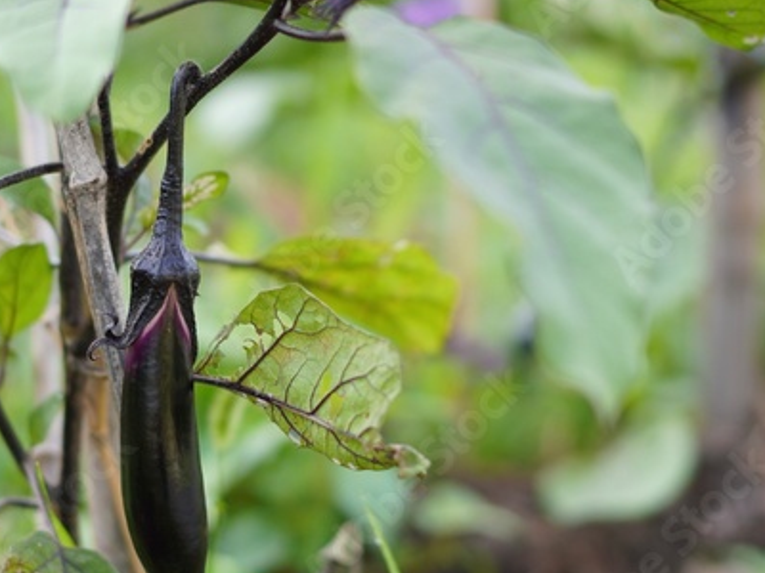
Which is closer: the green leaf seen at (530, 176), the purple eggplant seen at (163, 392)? the green leaf
